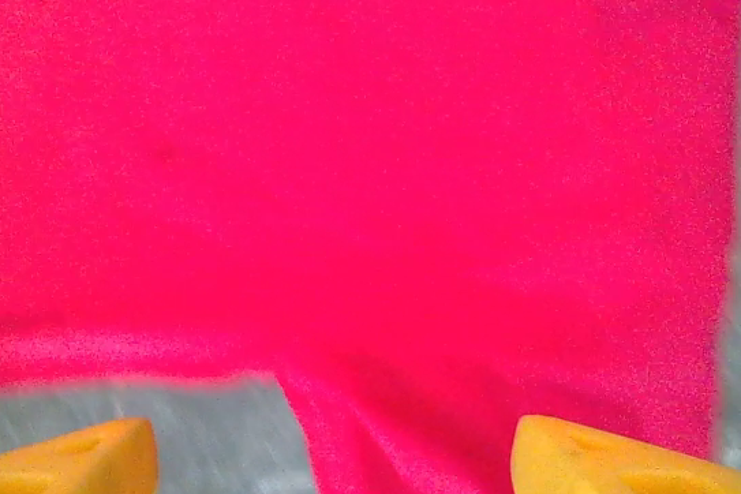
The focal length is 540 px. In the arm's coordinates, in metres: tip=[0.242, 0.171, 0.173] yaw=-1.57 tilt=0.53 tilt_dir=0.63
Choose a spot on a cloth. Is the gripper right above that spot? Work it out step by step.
Cloth: pixel (400, 164)
Spot straight below the gripper: (446, 310)
Error right in the picture ~ -0.021 m
Error up in the picture ~ 0.065 m
Picture right, in the arm's axes = (cos(yaw), sin(yaw)) = (cos(-1.57), sin(-1.57)) = (0.001, -1.000)
Picture up, in the arm's axes = (-sin(yaw), cos(yaw)) = (1.000, 0.001)
Move = error right * picture right + error up * picture up = -0.021 * (0.001, -1.000) + 0.065 * (1.000, 0.001) = (0.065, 0.021) m
Target = tip + move = (0.242, 0.171) + (0.065, 0.021) = (0.307, 0.192) m
Distance to move = sqrt(0.065**2 + 0.021**2) = 0.068 m
Lined up (within 0.02 m)? 0.068 >= 0.02, so no
